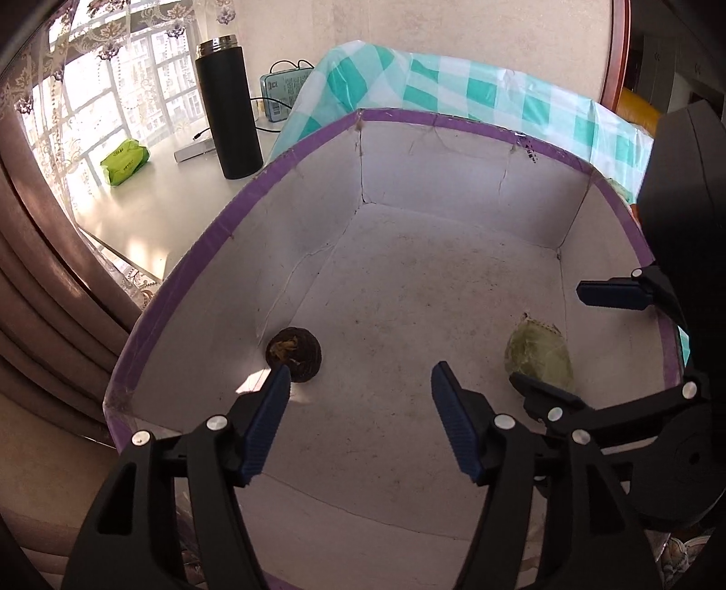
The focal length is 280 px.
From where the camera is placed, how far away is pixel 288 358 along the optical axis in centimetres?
18.6

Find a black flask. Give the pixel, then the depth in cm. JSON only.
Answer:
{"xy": [229, 109], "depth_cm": 27.3}

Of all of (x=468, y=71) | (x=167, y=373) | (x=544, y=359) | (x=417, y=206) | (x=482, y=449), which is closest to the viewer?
(x=482, y=449)

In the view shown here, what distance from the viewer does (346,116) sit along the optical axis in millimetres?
213

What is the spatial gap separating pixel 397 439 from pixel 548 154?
278 millimetres

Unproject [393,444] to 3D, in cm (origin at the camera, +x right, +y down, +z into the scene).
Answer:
(2.1, 9.7, 16.7)

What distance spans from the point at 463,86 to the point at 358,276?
1.437ft

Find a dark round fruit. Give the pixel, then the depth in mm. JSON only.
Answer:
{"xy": [294, 348], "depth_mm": 188}

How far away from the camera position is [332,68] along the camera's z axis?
0.22 metres

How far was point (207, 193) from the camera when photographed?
0.34 meters

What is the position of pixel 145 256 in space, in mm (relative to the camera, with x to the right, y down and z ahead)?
(-263, -51, 263)

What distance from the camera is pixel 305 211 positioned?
0.701ft

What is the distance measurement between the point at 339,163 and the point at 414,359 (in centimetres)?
18.1

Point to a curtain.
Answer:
(50, 291)

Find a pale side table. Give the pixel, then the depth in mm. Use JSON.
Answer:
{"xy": [150, 200], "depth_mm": 356}

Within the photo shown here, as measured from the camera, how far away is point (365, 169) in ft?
0.92

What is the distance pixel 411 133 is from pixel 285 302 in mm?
198

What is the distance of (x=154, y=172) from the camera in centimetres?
43.9

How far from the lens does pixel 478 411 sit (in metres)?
0.08

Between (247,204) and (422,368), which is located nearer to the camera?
(247,204)

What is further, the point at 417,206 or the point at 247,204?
the point at 417,206

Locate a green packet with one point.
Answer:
(125, 160)
